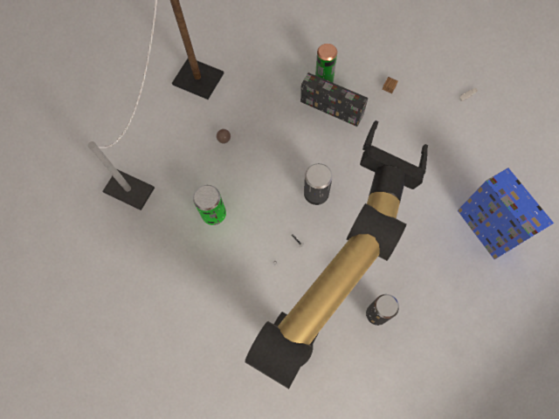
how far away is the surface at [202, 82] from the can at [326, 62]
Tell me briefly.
Measured in 3D, the distance from the can at [326, 62] to the surface at [202, 82] is 0.36 m.

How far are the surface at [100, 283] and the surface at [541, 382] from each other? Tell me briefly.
Measured point to point, the surface at [100, 283] and the surface at [541, 382] are 1.06 m apart.

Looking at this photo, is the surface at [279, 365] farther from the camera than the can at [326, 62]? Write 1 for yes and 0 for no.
0

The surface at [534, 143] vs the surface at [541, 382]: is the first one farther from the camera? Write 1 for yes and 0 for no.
1

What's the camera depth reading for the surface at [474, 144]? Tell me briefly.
From the lens, the surface at [474, 144] is about 1.33 m away.

